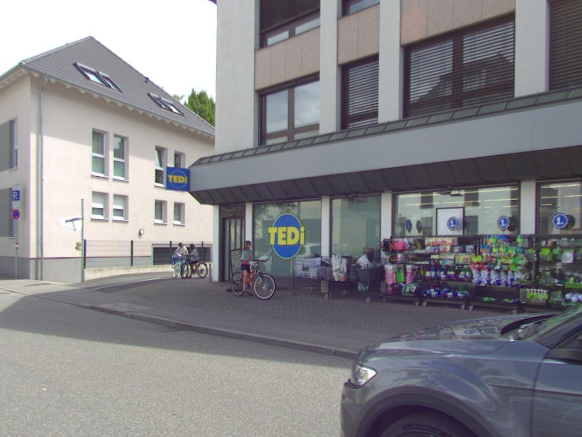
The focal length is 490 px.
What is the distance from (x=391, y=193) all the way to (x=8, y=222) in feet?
59.5

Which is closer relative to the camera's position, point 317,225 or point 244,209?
point 317,225

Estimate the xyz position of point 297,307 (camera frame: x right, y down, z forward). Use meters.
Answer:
(0.14, 1.94, 10.74)

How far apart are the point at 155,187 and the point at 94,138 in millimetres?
4267

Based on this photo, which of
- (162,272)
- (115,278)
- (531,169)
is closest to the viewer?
(531,169)

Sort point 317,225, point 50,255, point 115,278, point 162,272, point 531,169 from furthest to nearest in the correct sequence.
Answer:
point 162,272 → point 50,255 → point 115,278 → point 317,225 → point 531,169

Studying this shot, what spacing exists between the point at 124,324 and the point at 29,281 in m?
12.0

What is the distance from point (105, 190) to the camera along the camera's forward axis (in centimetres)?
2365

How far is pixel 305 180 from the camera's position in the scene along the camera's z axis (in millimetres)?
12265

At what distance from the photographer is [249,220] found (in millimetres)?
15067

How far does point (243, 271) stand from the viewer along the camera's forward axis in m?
12.5

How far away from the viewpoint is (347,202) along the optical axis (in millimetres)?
12606

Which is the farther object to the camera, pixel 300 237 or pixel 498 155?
pixel 300 237

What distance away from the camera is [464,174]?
31.4ft

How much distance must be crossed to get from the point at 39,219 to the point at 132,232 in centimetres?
541

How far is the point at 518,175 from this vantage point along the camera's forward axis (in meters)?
8.97

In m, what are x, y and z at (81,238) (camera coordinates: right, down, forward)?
(-9.51, 0.91, 22.25)

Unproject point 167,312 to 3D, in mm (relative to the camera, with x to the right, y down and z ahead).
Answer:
(-2794, 2063, 10898)

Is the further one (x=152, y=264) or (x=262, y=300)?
(x=152, y=264)

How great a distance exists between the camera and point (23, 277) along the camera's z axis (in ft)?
66.8

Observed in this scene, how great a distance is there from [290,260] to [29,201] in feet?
40.9

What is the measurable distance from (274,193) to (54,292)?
794 centimetres

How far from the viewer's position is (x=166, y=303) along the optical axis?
41.0 ft
